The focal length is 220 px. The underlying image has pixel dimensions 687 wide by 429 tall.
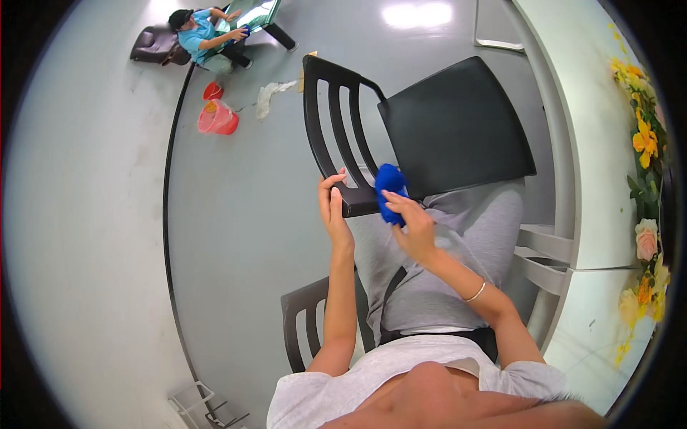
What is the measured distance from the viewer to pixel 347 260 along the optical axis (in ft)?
1.27

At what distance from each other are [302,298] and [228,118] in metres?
1.42

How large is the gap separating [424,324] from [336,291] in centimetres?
20.0

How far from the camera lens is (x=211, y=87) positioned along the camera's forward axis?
1409 millimetres

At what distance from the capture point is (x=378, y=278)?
0.53 metres

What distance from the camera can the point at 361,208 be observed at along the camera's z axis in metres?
0.39

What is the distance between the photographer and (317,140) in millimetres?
420

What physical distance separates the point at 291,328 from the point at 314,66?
1.893 feet

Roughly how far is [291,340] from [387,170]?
0.43 metres

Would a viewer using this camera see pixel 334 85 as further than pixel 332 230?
Yes

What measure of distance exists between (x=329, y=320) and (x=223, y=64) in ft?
5.89

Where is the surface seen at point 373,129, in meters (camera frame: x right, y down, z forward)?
(0.205, -0.532, 1.258)

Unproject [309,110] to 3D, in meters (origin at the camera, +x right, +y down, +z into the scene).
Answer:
(-0.063, -0.219, 0.418)

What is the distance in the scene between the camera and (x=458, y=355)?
0.23 m

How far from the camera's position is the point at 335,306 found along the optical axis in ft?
1.29

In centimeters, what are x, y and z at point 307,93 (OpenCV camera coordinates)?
(-6.7, -26.1, 41.0)

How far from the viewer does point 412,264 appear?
528 mm

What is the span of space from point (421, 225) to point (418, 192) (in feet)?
0.86

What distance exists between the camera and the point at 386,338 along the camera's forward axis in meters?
0.40
